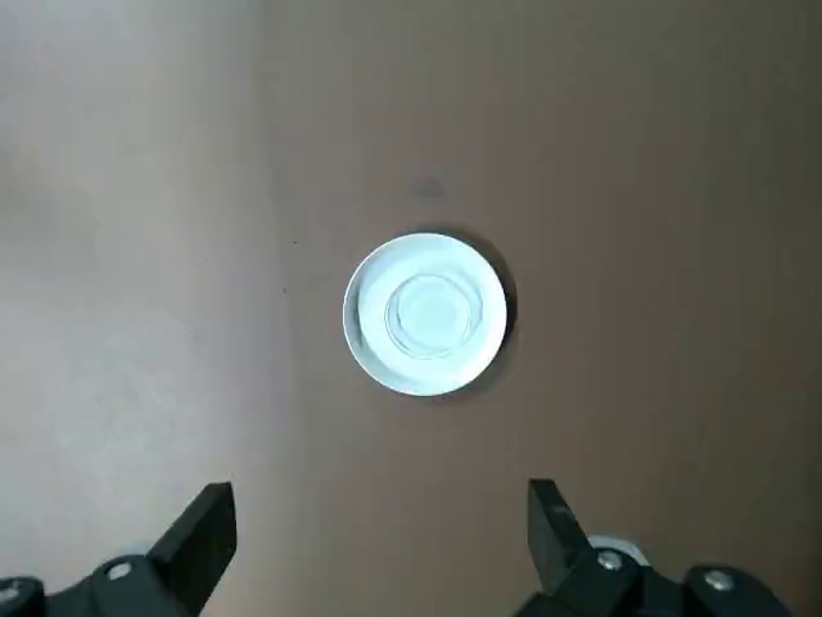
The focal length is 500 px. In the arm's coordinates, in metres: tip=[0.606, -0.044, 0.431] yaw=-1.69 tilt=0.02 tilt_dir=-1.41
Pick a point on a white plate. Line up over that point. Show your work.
White plate: at (424, 305)
Spot straight below the gripper: (401, 317)
Gap right in the picture ≈ 0.026 m
Gap up in the picture ≈ 0.014 m
Picture right, in the arm's axes = (cos(yaw), sin(yaw)) = (cos(-1.69), sin(-1.69)) = (-0.119, -0.993)
Picture up, in the arm's axes = (-sin(yaw), cos(yaw)) = (0.993, -0.119)
Move = gap right · picture right + gap up · picture up = 0.026 · (-0.119, -0.993) + 0.014 · (0.993, -0.119) = (0.011, -0.027) m
New position = tip + move = (0.606, -0.044) + (0.011, -0.027) = (0.617, -0.071) m
Distance to move = √(0.011² + (-0.027)²) = 0.029 m
Lined up already (within 0.02 m)? 0.029 ≥ 0.02, so no
